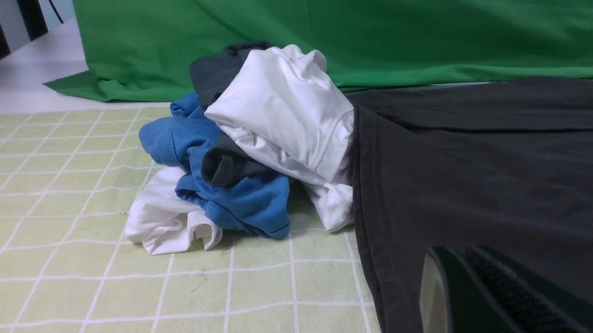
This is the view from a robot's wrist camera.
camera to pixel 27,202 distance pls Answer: The camera is 0.39 meters from pixel 27,202.
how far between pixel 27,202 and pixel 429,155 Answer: approx 0.39 meters
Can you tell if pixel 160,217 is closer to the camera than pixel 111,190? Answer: yes
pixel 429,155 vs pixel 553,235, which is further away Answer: Pixel 429,155.
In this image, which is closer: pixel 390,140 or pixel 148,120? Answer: Pixel 390,140, by the look of it.
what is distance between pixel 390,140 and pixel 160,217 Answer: Estimated: 0.22 meters.
